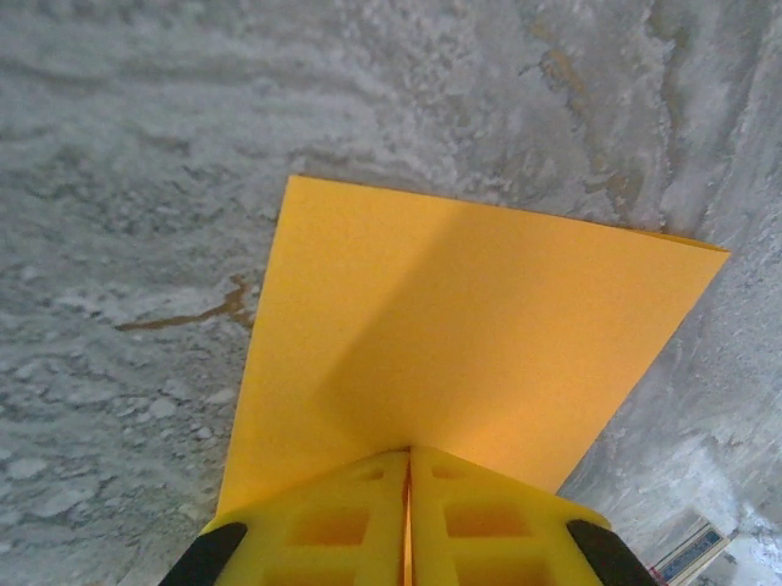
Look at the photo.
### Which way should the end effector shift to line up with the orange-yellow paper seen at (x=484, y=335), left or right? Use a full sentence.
Relative to my fingers, the orange-yellow paper seen at (x=484, y=335) is on my right.

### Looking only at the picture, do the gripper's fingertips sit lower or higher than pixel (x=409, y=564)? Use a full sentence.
The gripper's fingertips are higher in the picture.

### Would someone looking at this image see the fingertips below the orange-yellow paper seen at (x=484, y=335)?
Yes.

